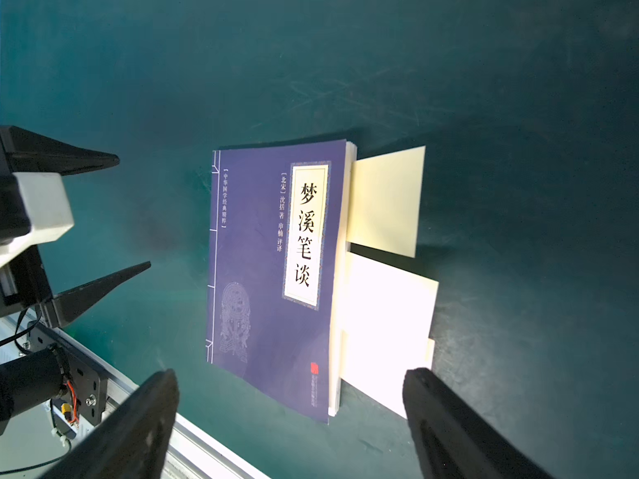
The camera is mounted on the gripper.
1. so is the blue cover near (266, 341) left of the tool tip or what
Yes.
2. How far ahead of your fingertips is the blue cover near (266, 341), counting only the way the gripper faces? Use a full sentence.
In the gripper's forward direction, the gap from the tips to the blue cover near (266, 341) measures 112 mm.
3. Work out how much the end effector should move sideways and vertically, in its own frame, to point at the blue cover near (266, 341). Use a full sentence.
To center the blue cover near (266, 341) on the tool axis, the gripper moves 15 mm to the left and 91 mm down.
